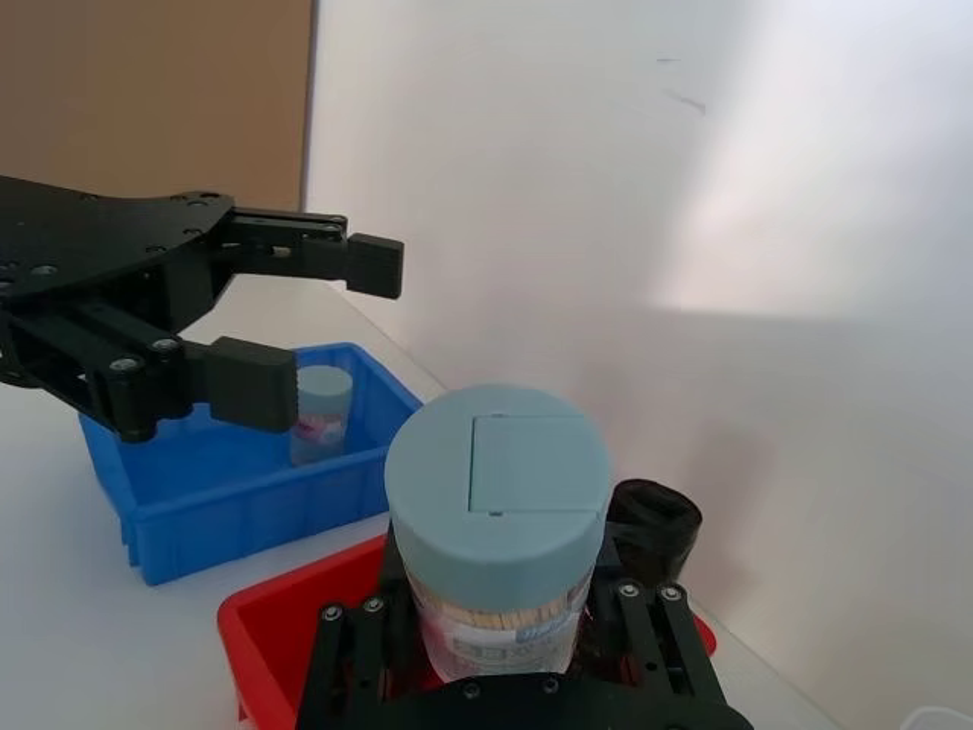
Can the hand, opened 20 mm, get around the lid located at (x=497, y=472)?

No

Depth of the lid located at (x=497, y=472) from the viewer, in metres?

From the viewpoint of this photo, the lid located at (x=497, y=472) is 0.124 m away.

